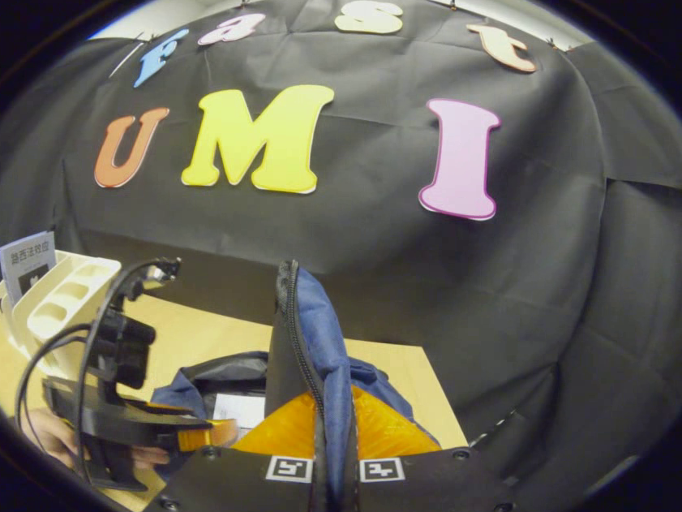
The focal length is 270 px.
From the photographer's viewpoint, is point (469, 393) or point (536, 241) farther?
point (469, 393)

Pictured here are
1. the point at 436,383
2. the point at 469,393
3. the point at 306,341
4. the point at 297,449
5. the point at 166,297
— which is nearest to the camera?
the point at 297,449

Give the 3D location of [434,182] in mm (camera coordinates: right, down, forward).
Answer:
(182, -169, 491)

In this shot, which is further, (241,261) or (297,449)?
(241,261)

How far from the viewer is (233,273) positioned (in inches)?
23.17

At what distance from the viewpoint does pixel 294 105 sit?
1.719ft

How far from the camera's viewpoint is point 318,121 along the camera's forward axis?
0.524 metres

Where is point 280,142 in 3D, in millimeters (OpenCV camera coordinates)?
(-129, -293, 541)

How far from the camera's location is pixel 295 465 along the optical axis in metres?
0.055

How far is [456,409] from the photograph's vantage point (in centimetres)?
56.9

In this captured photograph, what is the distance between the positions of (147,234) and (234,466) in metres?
0.757

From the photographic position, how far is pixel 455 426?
0.346 metres

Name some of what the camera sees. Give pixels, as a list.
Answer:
- cream desktop rack (62, 302)

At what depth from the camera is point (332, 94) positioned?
0.512m

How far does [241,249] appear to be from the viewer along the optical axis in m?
0.574

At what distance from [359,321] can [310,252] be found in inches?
8.40

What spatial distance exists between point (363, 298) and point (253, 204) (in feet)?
1.116

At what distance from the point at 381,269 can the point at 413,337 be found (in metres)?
0.214
